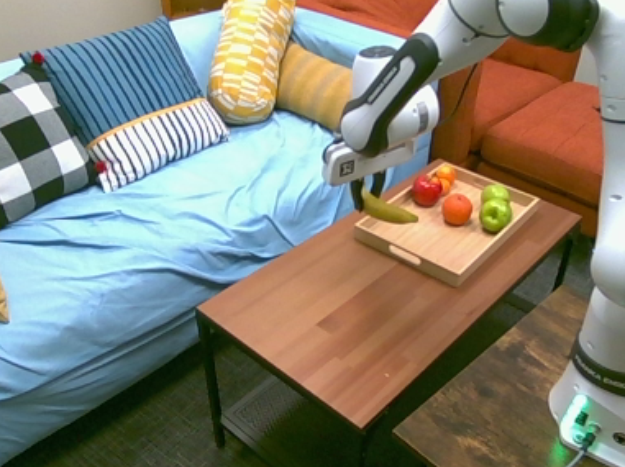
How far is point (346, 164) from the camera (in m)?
1.231
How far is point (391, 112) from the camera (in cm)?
100.0
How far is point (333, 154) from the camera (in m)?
1.205
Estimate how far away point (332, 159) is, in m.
1.206
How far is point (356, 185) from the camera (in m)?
1.287
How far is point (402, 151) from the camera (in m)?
1.286
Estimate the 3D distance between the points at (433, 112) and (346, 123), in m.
0.154
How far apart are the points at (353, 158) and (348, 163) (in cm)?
1.3
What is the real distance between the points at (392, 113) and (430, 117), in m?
0.125
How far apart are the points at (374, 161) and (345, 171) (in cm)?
6.7
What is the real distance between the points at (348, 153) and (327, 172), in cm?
5.5
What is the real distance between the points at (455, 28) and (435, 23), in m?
0.032
